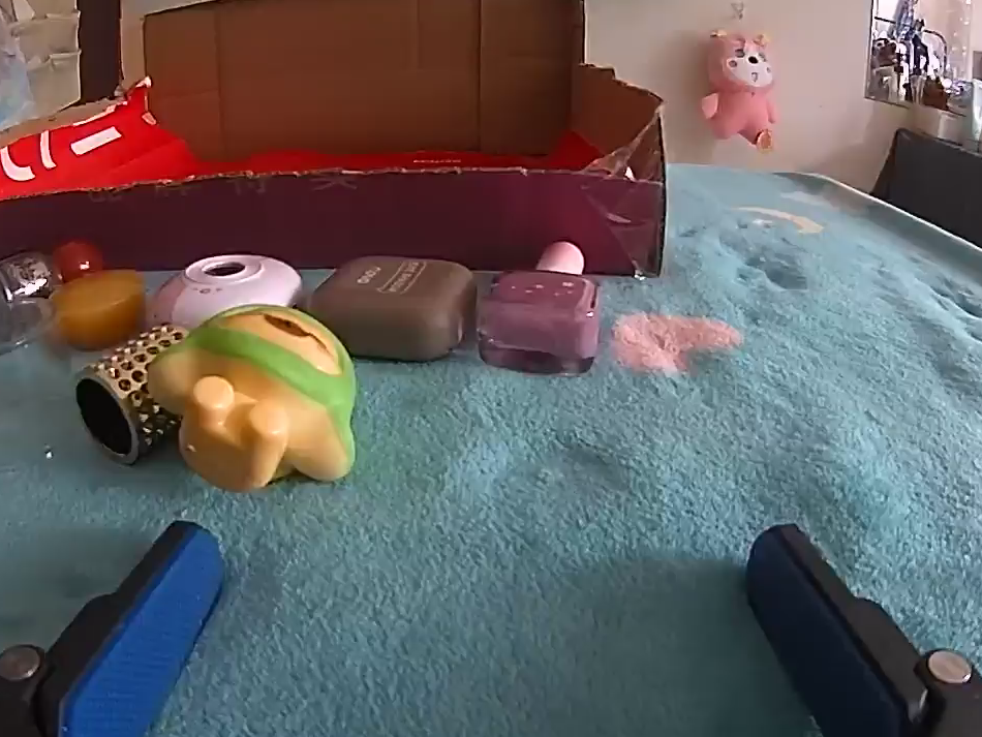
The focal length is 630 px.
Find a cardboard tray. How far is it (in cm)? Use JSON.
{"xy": [354, 69], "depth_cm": 44.4}
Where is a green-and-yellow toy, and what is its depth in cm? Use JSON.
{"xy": [262, 386], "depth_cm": 11.7}
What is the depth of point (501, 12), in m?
0.42
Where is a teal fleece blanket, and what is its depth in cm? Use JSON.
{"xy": [480, 712], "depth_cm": 8.3}
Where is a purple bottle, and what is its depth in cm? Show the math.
Position in the image: (536, 320)
Endpoints: (479, 308), (596, 308)
Span in the image = 596 - 479 = 117 px
Real span ≈ 3.4 cm
Distance from the camera = focal length * real span / span in the image = 630 * 3.4 / 117 = 18.3 cm
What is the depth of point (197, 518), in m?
0.12
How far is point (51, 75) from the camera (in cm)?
97.4
